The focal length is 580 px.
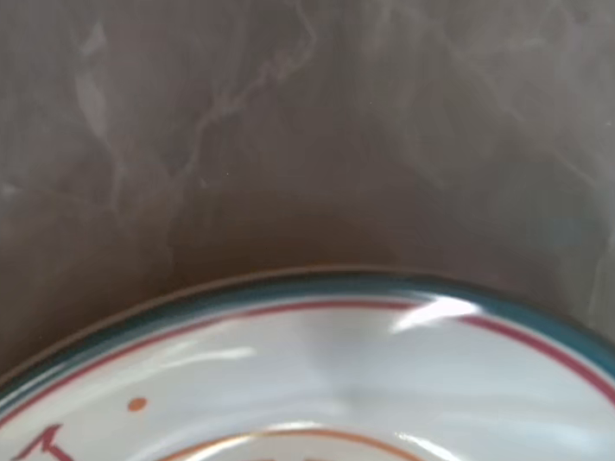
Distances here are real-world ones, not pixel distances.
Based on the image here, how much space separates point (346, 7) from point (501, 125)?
0.045 meters

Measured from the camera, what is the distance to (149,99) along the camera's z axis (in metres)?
0.095

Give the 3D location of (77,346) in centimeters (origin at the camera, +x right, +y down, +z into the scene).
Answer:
(-3.7, 1.8, 8.8)

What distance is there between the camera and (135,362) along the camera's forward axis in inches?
3.63

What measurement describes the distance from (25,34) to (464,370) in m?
0.097

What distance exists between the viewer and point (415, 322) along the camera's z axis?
0.114 meters

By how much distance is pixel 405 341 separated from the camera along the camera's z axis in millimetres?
115

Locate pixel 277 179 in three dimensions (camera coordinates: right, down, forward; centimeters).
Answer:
(-0.6, -0.9, 11.3)

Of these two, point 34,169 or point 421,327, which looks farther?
point 421,327

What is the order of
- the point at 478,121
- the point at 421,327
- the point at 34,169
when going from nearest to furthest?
the point at 34,169, the point at 421,327, the point at 478,121

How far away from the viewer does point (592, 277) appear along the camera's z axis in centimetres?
17.0

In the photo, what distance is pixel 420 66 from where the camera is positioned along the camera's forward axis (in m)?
0.123

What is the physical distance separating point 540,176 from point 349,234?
1.87 inches

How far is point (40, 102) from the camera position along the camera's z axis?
8.5 centimetres

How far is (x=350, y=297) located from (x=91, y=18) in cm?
6.0

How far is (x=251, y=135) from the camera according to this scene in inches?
4.24

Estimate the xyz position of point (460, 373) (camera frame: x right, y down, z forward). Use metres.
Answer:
(0.027, 0.026, 0.123)

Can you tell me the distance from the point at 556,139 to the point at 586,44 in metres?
0.018

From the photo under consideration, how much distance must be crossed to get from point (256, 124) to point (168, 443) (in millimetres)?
57

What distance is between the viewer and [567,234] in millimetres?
160

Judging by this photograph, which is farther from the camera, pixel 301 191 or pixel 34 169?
pixel 301 191

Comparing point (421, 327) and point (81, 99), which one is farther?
point (421, 327)

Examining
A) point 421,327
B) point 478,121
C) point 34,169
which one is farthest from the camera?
point 478,121
